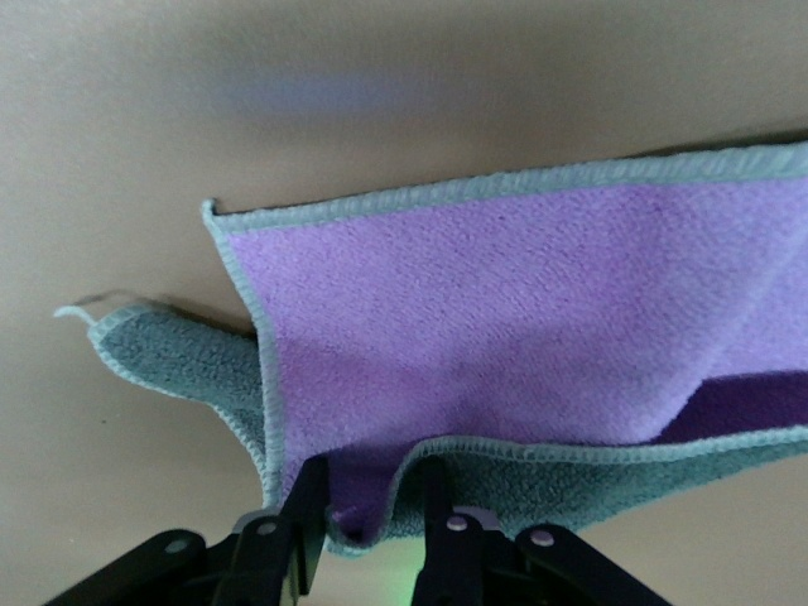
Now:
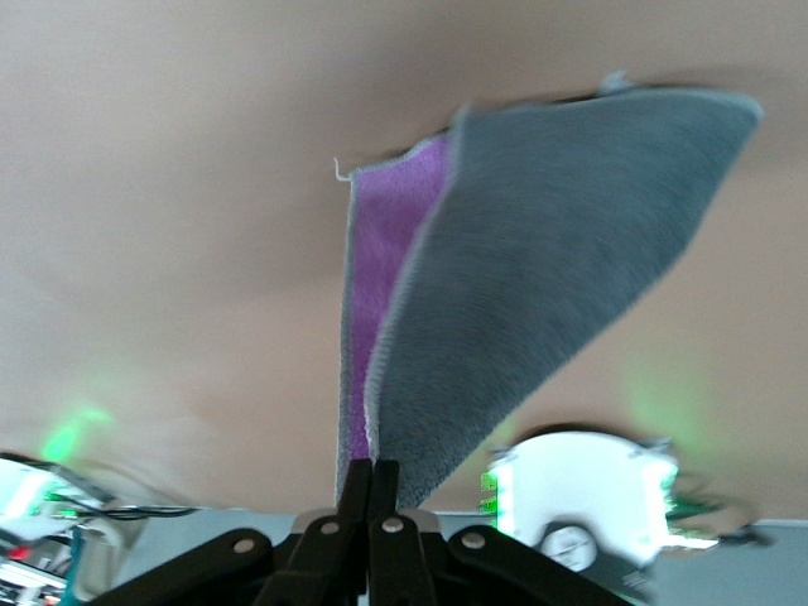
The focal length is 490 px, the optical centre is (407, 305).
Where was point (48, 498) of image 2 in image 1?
out of view
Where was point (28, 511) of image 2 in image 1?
out of view
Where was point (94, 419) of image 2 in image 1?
out of view
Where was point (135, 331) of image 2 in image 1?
out of view
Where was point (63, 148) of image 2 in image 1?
out of view
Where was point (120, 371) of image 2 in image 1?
out of view
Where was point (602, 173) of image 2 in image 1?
out of view
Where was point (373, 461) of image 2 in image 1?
on the gripper
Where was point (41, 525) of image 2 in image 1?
out of view
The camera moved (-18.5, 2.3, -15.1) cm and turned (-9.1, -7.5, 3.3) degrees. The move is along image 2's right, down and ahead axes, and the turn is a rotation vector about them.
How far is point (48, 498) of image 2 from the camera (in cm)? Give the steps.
Same point in image 1: out of view, so can't triangulate
Estimated depth ≈ 93.0 cm
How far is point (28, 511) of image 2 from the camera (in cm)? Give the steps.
Same point in image 1: out of view, so can't triangulate
Estimated depth ≈ 90.0 cm
